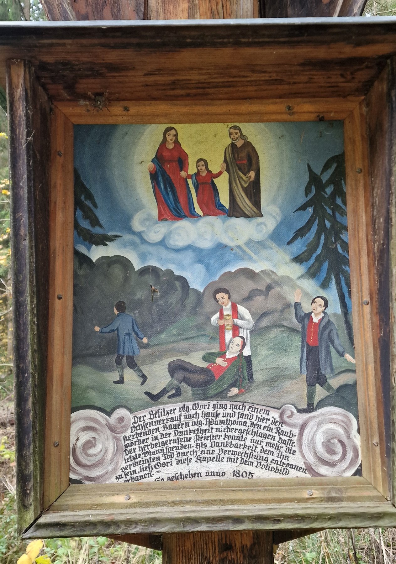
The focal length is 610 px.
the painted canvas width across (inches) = 15.0
